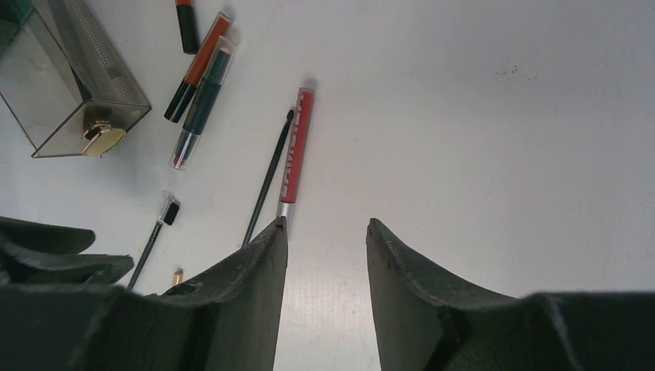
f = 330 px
Q: Relative to my gripper, is the red gloss tube near 306,94 on the left or the right?
A: Left, that's it.
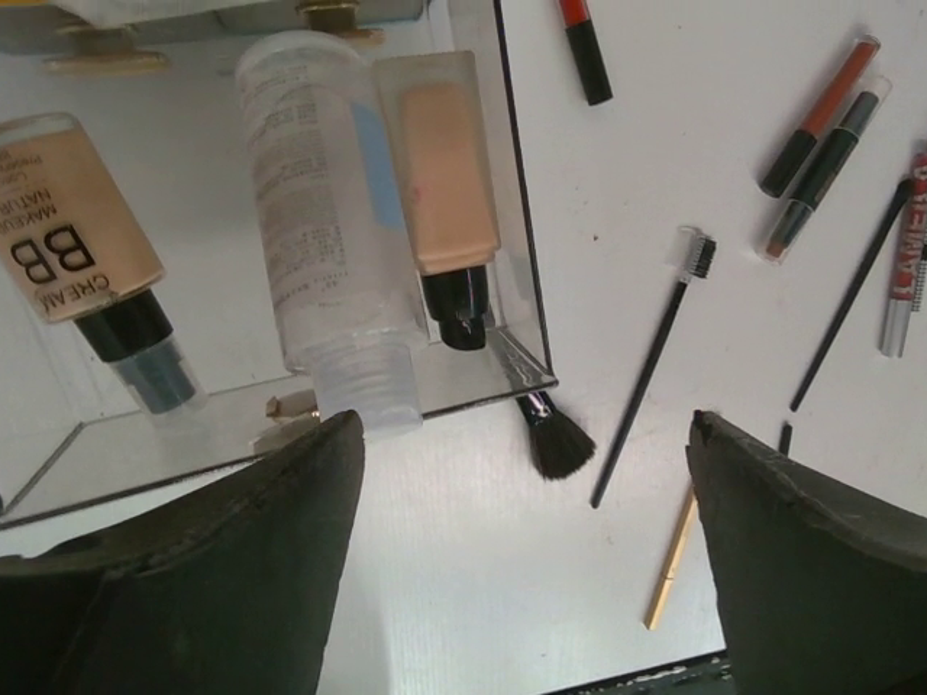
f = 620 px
Q: Relative to my gripper, is the black brush near 561,442 on the left or the right?
A: Right, that's it.
